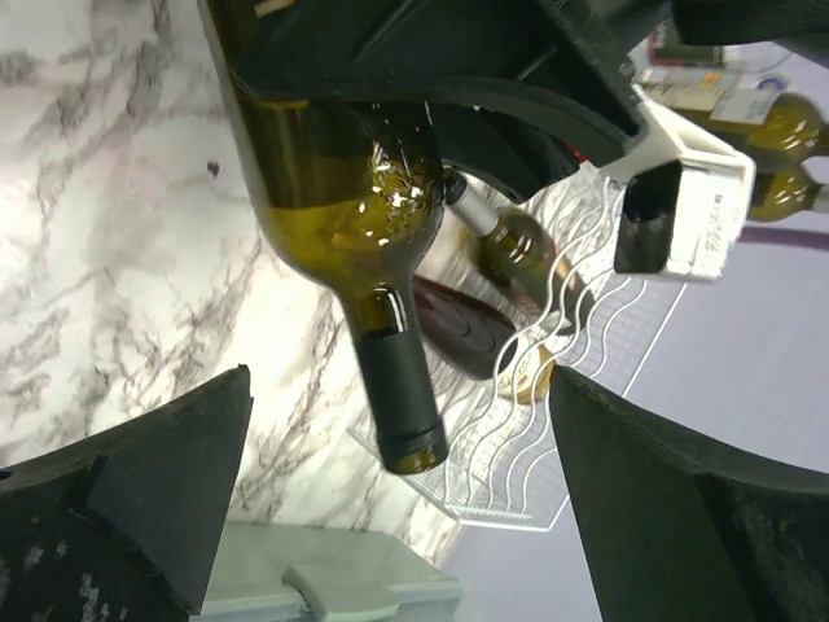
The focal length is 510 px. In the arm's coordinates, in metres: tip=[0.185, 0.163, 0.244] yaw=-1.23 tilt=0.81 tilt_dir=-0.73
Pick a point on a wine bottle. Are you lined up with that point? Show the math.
Wine bottle: pixel (513, 253)
Going straight down, the gripper lands at: (142, 208)
Gap right in the image ≈ 0.274 m
Gap up in the image ≈ -0.090 m
Image right, in the arm's axes = (cos(yaw), sin(yaw)) = (cos(-1.23), sin(-1.23)) = (0.334, -0.942)
Image up, in the arm's axes = (-sin(yaw), cos(yaw)) = (0.942, 0.334)
Move = gap right · image right + gap up · image up = 0.274 · (0.334, -0.942) + (-0.090) · (0.942, 0.334) = (0.007, -0.288) m
Target = tip + move = (0.185, 0.163) + (0.007, -0.288) = (0.192, -0.125) m
Distance to move = √(0.007² + (-0.288)²) = 0.288 m
Lined up (within 0.02 m)? 0.288 ≥ 0.02, so no
